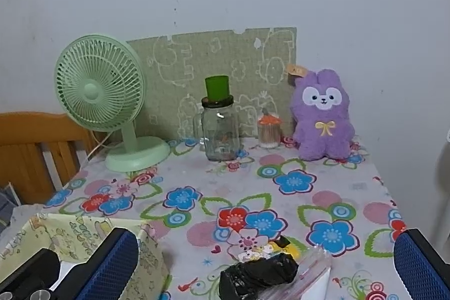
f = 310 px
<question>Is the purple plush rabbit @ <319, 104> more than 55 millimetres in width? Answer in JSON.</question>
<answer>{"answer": true}</answer>
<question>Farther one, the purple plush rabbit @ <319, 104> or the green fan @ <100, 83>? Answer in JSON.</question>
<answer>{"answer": "purple plush rabbit"}</answer>
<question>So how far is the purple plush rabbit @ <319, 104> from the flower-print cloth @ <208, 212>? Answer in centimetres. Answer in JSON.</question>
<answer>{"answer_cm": 34.1}</answer>
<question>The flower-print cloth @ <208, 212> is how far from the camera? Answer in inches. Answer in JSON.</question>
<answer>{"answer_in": 20.5}</answer>
